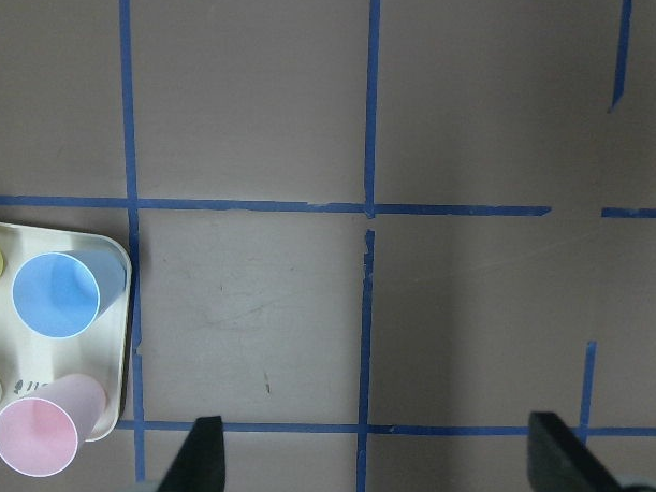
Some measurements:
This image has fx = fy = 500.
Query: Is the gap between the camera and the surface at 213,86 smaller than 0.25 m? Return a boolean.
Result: false
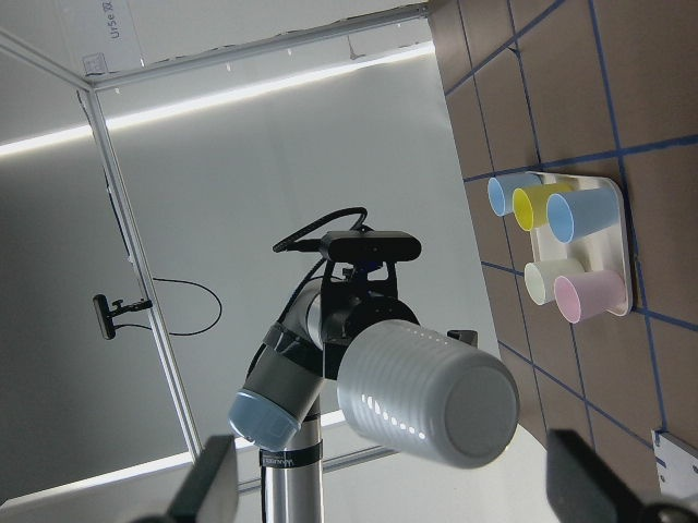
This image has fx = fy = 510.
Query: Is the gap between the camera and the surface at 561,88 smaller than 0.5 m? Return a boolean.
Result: false
